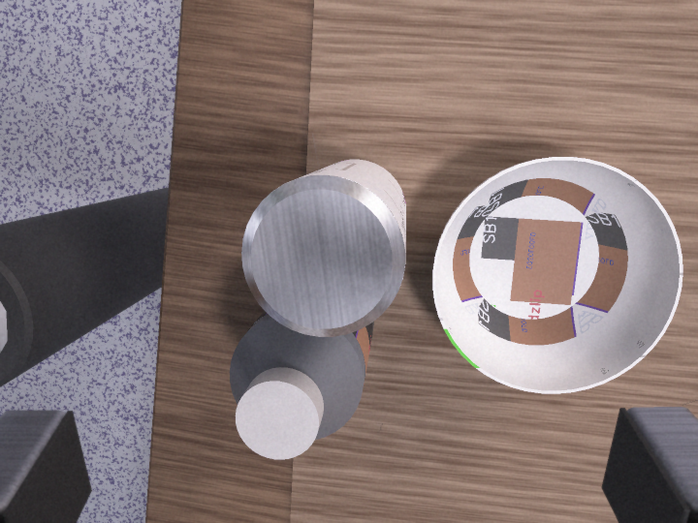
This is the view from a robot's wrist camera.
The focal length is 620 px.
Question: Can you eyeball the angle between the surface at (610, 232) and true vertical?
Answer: 34°

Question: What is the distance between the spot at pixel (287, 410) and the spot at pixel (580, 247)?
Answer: 7 inches

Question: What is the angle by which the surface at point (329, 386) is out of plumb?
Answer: 31°

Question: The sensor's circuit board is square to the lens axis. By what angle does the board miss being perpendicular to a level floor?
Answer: 77°

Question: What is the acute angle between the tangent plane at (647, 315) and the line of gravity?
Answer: 15°

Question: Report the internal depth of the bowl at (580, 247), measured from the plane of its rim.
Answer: 2 inches

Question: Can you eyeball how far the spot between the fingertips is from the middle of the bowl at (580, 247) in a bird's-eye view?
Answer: 3 inches

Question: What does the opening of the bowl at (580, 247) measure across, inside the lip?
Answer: 4 inches

